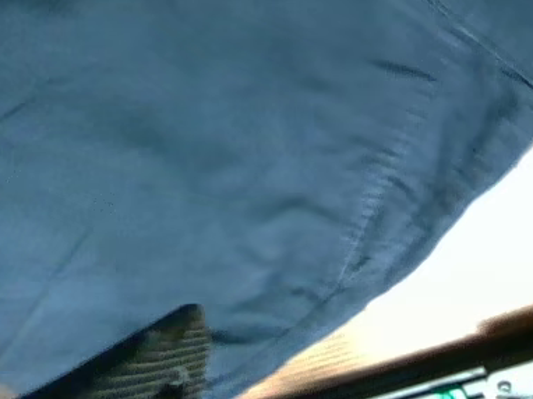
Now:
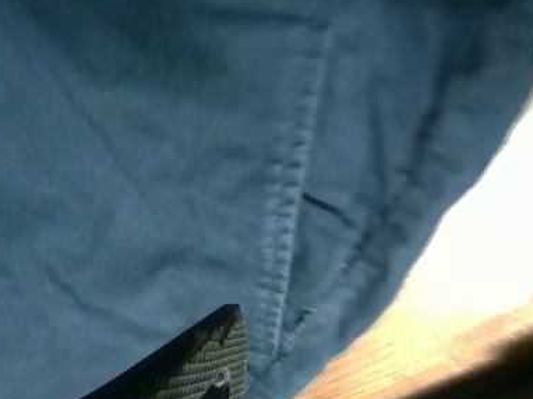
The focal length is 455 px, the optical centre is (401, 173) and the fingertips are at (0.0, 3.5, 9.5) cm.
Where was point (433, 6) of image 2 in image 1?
[492, 76]
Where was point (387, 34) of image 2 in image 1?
[464, 87]
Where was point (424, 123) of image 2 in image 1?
[475, 142]
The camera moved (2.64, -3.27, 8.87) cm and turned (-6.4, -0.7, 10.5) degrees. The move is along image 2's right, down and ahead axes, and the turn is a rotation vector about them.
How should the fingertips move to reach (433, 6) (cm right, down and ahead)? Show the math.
In image 1: (492, 76)
Lens distortion: small
With the camera's turn undone = (492, 76) rotated by (6.4, 0.7, -10.5) degrees = (476, 5)
Disparity in x = 476 - 433 = 43 px
Pixels from centre = 476 - 401 = 75 px
Depth = (focal length · move right - pixels from centre · move ahead) / disparity = (455 · 2.64 - 75 · 8.87) / 43 = (1201.2 - 665.25) / 43 = 535.95 / 43 = 12.5 cm
Right of the camera = (x - centre x) · depth / focal length = (433 - 401) · 12.5 / 455 = 0.9 cm
Down from the camera = (y - centre y) · depth / focal length = (6 - 173) · 12.5 / 455 = -4.6 cm
From the fingertips = (right, down, depth) - fingertips = (0.9, -4.6, 12.5) - (0.0, 3.5, 9.5) = (0.9, -8.1, 3.0) cm
Between the fingers? no
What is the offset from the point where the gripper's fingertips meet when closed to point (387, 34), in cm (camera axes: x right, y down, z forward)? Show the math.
In image 1: (464, 87)
Lens distortion: small
With the camera's turn undone = (464, 87) rotated by (6.4, 0.7, -10.5) degrees = (450, 22)
Disparity in x = 450 - 387 = 63 px
Pixels from centre = 450 - 401 = 49 px
Depth = (focal length · move right - pixels from centre · move ahead) / disparity = (455 · 2.64 - 49 · 8.87) / 63 = (1201.2 - 434.63) / 63 = 766.57 / 63 = 12.2 cm
Right of the camera = (x - centre x) · depth / focal length = (387 - 401) · 12.2 / 455 = -0.4 cm
Down from the camera = (y - centre y) · depth / focal length = (34 - 173) · 12.2 / 455 = -3.7 cm
From the fingertips = (right, down, depth) - fingertips = (-0.4, -3.7, 12.2) - (0.0, 3.5, 9.5) = (-0.4, -7.2, 2.7) cm
Between the fingers? no
